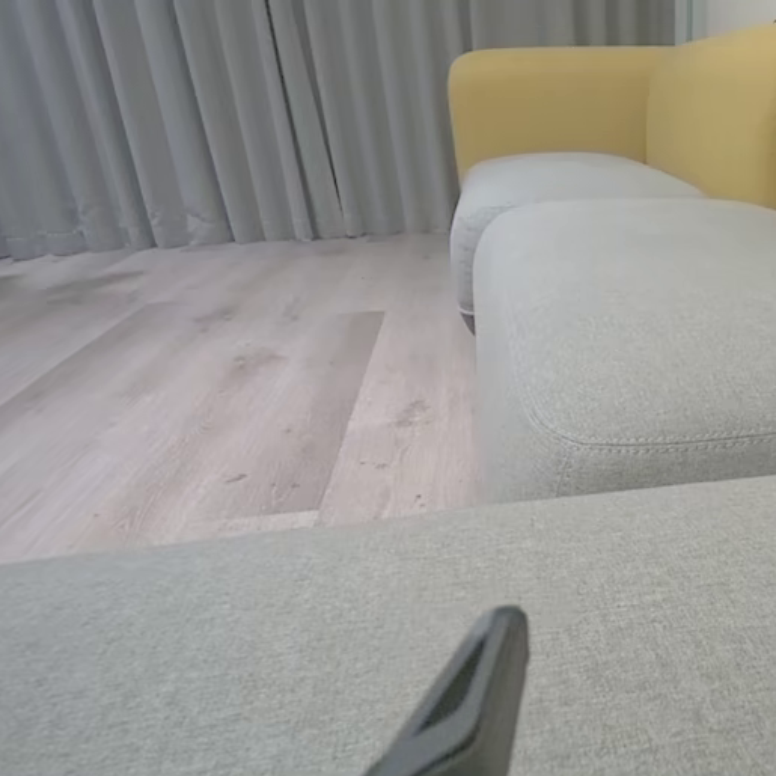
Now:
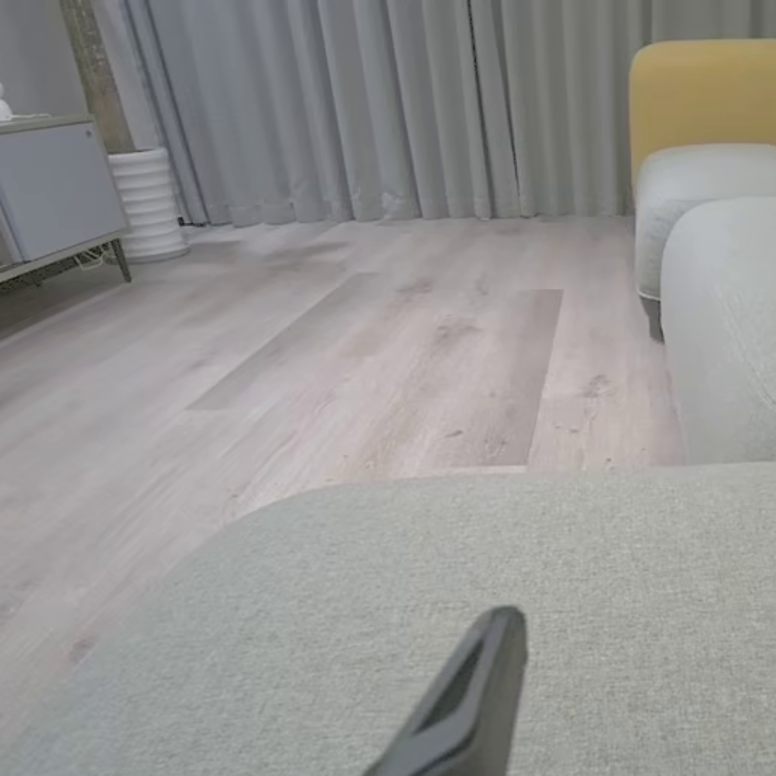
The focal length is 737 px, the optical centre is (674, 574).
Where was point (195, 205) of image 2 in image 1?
out of view
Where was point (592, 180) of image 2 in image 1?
[422, 197]
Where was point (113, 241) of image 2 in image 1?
out of view
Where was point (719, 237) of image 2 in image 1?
[519, 240]
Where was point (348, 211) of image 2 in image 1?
[148, 238]
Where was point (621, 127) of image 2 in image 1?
[448, 141]
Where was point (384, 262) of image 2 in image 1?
[184, 291]
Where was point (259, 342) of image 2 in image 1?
[17, 387]
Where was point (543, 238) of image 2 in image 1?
[368, 259]
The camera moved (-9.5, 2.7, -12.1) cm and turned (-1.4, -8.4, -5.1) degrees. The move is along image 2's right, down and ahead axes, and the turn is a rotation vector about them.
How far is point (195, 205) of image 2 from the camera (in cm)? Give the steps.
Same point in image 1: out of view, so can't triangulate
Estimated depth ~ 324.3 cm
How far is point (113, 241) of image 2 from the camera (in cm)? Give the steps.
Same point in image 1: out of view, so can't triangulate
Estimated depth ~ 234.7 cm
